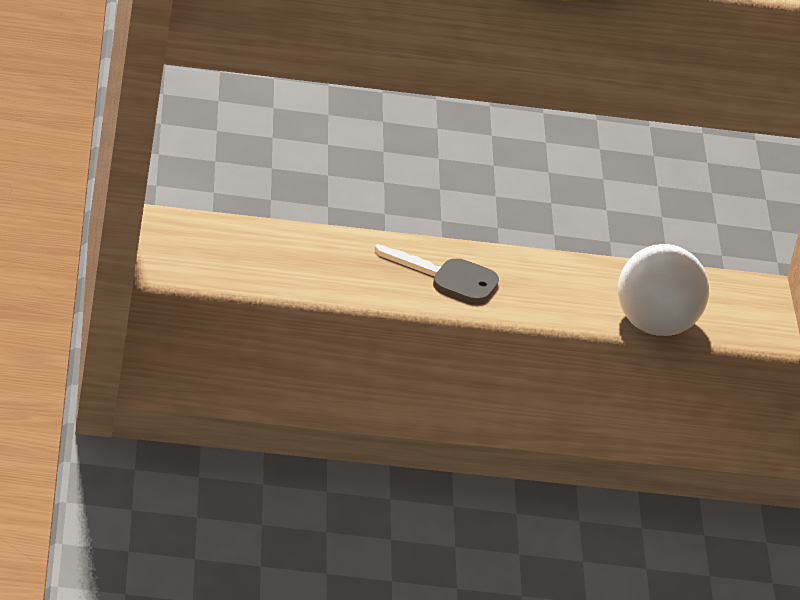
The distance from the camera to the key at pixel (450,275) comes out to 1.6 m.
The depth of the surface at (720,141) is 1.8 m.
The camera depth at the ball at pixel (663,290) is 1.6 m.
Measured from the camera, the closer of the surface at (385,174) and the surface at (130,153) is the surface at (130,153).
